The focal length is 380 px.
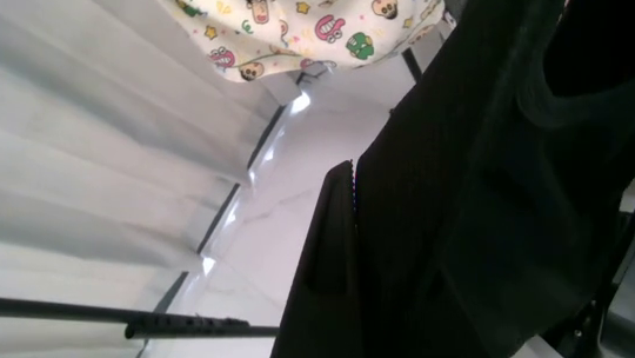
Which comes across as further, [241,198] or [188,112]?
[241,198]

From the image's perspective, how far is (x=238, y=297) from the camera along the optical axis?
1.414m

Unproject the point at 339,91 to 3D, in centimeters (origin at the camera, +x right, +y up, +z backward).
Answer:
(8.8, 34.9, -151.9)

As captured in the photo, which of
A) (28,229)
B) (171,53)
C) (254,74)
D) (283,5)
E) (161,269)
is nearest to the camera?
(283,5)

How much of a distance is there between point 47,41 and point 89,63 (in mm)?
110

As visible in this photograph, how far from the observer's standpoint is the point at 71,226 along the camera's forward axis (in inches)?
46.89

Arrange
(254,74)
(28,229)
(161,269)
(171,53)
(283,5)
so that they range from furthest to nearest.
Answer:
(161,269) → (171,53) → (28,229) → (254,74) → (283,5)

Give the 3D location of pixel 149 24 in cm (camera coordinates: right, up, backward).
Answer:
(-50.5, 46.7, -115.5)

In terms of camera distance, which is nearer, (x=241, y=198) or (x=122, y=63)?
(x=122, y=63)

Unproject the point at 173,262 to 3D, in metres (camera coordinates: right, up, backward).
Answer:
(-0.543, -0.314, -1.438)

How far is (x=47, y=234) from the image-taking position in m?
1.122

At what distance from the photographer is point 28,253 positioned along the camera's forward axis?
3.538 feet

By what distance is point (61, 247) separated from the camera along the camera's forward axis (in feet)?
3.746

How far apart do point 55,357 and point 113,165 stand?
2.275ft

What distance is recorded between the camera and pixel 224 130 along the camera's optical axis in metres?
1.484

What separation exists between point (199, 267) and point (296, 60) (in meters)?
1.057

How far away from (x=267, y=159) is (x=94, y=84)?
671 millimetres

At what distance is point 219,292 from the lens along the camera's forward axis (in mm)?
1460

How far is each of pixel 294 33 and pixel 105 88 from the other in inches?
29.26

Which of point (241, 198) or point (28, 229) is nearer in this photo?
point (28, 229)

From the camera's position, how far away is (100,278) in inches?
51.67

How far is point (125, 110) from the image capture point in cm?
119.2

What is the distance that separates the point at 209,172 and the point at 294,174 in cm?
31.8
